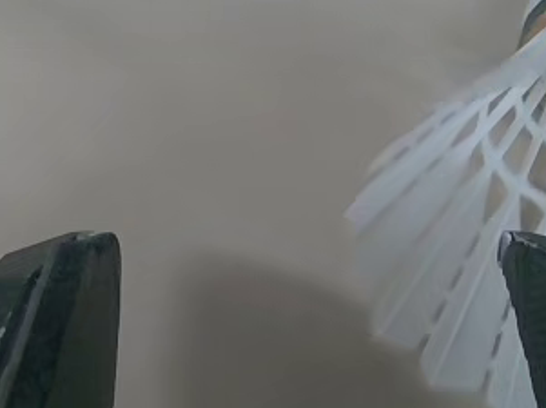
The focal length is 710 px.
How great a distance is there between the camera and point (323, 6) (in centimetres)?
15.9

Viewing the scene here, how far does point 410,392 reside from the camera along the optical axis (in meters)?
0.11

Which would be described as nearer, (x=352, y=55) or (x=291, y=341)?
(x=291, y=341)

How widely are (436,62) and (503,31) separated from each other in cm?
2.0

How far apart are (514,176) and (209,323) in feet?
0.22

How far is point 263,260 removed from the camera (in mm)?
121

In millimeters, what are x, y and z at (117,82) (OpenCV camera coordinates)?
(-31, -24, 141)

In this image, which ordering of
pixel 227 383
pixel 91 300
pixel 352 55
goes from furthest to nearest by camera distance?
pixel 352 55, pixel 227 383, pixel 91 300

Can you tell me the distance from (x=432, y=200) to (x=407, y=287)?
0.067 feet

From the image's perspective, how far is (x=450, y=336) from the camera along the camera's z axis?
117 mm

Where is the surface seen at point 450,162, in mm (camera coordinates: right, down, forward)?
(34, -8, 138)

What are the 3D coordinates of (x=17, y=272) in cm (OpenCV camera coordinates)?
(-2.7, 0.7, 7.5)

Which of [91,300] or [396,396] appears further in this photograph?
[396,396]

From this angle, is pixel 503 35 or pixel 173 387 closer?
pixel 173 387

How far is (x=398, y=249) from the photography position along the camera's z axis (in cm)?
12.7

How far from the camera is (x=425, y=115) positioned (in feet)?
0.47

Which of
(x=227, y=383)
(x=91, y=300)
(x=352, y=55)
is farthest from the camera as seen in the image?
(x=352, y=55)

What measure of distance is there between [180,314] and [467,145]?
6.5cm

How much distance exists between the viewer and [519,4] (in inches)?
6.44

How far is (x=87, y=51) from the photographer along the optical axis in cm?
14.6

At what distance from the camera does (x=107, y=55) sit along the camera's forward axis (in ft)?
0.48

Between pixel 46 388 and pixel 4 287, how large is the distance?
0.046ft
